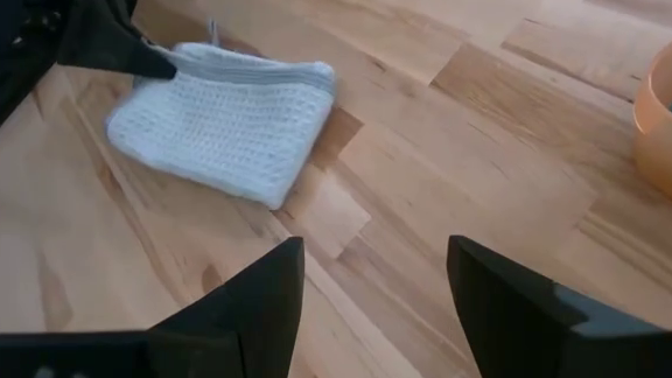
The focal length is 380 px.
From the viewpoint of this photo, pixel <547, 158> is 20 centimetres away.
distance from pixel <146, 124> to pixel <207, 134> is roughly 5 centimetres
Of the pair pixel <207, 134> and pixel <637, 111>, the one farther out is pixel <207, 134>.
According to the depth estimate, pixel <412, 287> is 20 centimetres from the camera.
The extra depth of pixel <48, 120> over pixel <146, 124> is 15 centimetres.
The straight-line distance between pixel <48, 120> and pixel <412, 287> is 47 centimetres.
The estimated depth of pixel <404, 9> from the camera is 28 centimetres.
